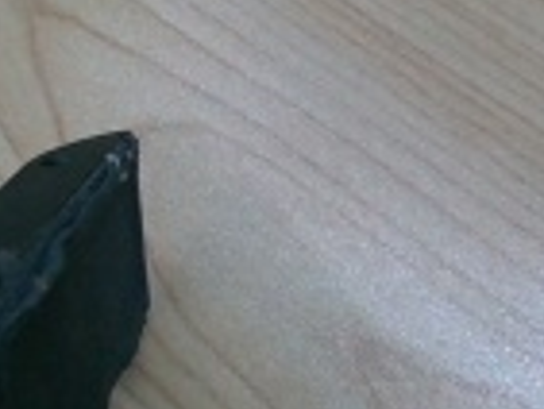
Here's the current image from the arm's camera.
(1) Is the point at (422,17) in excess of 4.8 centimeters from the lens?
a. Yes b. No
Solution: a. Yes
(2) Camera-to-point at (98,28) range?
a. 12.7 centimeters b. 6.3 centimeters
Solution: a. 12.7 centimeters
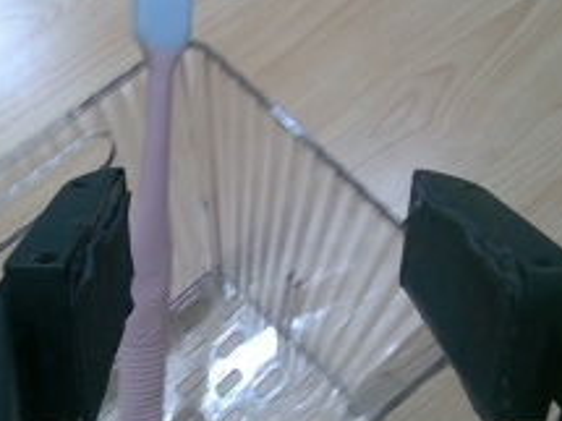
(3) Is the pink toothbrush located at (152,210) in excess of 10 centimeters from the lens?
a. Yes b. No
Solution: a. Yes
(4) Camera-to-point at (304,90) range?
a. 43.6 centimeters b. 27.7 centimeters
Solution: b. 27.7 centimeters
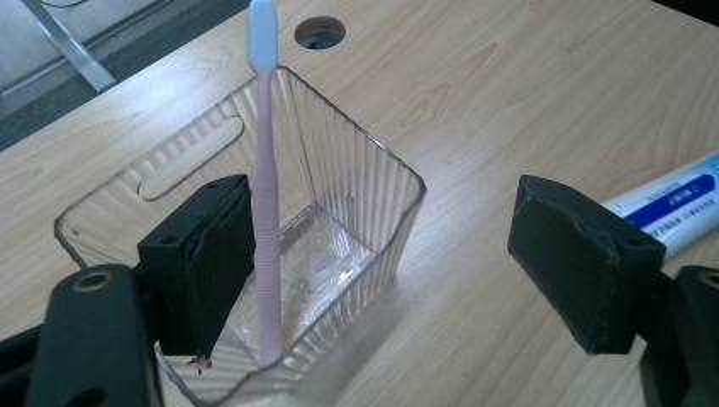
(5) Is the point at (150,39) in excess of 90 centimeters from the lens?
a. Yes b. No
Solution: a. Yes
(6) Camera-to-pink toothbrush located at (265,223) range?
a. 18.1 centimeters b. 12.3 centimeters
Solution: a. 18.1 centimeters
